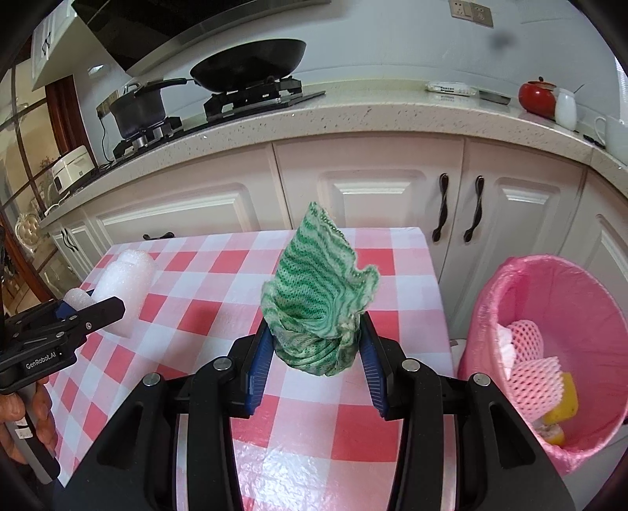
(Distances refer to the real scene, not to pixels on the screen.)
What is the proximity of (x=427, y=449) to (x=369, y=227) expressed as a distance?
1.264ft

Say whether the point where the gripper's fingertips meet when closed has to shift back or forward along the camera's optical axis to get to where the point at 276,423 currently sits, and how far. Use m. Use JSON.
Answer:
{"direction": "forward", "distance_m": 0.055}

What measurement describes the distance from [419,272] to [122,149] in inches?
37.51

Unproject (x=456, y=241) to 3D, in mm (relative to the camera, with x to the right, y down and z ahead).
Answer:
(259, -33, 390)

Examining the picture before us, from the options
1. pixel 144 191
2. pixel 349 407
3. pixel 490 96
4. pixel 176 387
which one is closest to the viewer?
pixel 176 387

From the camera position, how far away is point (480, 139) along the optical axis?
10.27 inches

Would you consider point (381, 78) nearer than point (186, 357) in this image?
No

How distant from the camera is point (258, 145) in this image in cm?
33.7

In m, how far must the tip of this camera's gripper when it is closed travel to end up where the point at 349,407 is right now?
0.119

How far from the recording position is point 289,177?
0.371 meters

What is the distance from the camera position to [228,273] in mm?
355

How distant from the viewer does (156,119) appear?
579 millimetres

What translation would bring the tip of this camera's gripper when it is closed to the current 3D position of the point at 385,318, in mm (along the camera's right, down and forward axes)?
(77, 29, 129)

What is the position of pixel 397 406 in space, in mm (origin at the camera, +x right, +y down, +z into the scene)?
(25, 45, 62)

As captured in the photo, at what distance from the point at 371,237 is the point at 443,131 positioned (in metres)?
0.194

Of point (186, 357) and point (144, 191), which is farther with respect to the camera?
point (144, 191)

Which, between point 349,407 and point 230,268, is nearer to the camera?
point 349,407

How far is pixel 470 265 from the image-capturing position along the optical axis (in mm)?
416

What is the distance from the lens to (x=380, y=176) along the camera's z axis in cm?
34.5

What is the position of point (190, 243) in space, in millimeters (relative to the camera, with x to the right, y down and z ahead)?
(-254, -33, 445)

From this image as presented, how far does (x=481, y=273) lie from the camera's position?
0.424m

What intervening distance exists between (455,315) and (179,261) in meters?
0.630

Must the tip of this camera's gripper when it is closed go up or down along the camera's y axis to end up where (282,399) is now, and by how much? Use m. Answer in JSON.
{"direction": "down", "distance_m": 0.098}

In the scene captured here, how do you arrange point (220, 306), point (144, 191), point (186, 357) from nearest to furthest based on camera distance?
point (186, 357) < point (220, 306) < point (144, 191)

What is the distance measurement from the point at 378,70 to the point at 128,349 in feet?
3.265

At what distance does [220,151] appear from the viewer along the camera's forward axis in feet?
1.059

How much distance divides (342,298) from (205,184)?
40.8 cm
